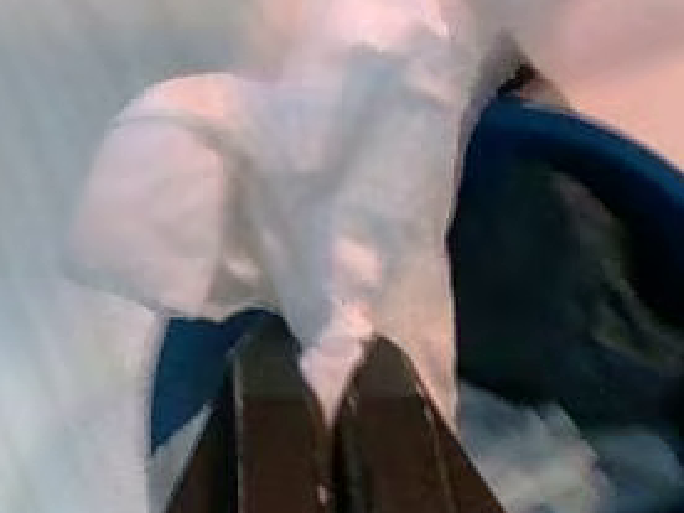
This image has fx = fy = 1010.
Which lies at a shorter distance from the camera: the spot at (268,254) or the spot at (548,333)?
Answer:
spot at (268,254)
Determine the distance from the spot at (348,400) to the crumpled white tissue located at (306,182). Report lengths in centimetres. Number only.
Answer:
3.1
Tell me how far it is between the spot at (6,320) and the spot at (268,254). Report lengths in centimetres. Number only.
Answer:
74.9
